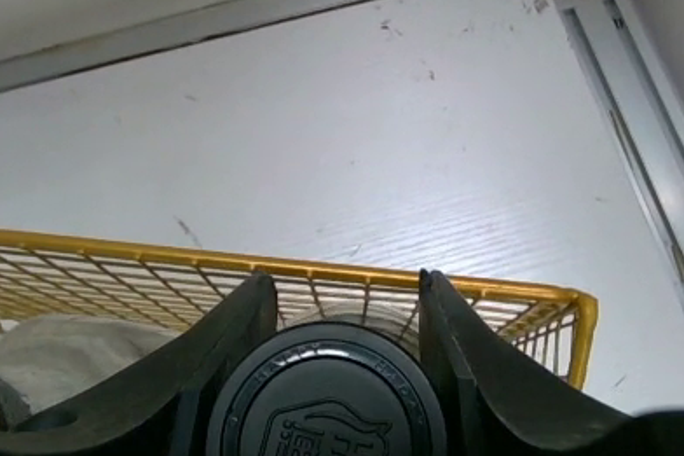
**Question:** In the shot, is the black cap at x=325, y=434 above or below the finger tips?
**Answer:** below

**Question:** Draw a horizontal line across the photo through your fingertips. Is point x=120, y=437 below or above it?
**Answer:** below

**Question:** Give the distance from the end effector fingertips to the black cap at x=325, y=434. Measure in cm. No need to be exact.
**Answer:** 6cm

